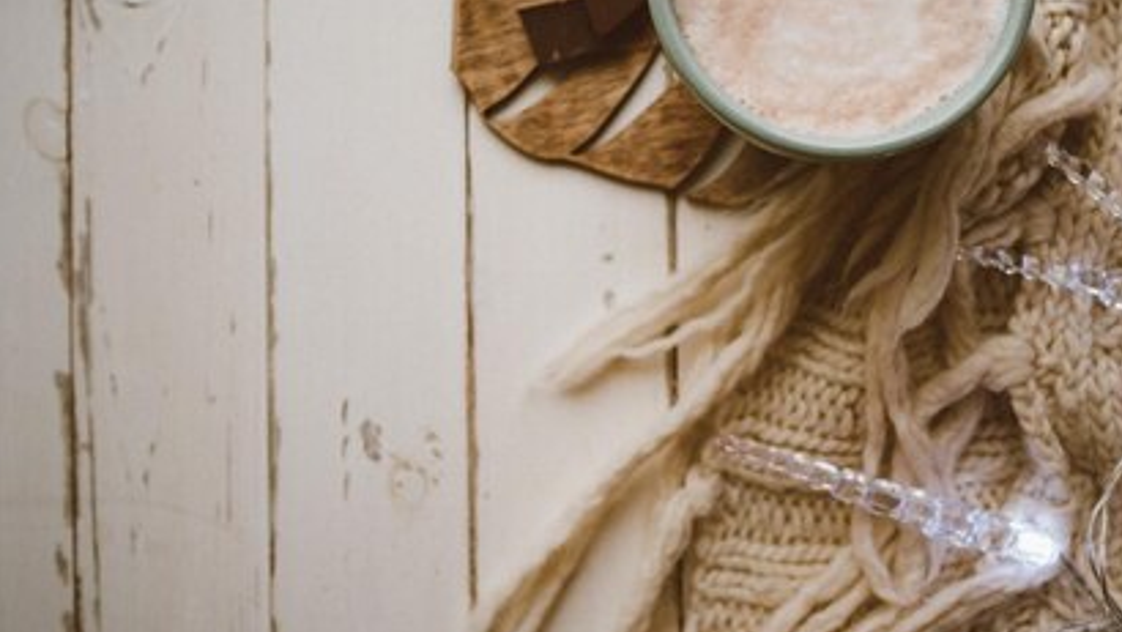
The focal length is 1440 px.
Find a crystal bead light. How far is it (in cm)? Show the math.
Location: (898, 504)
Endpoints: (712, 444), (1060, 556)
Size in the image = sqrt((1060 - 712)^2 + (556 - 444)^2) = 366 px
Real size: about 9.7 cm
Depth = focal length * real size / size in the image = 1440 * 9.7 / 366 = 38.2 cm
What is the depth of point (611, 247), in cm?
40.5
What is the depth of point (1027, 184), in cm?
38.5
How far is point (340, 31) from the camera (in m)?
0.41
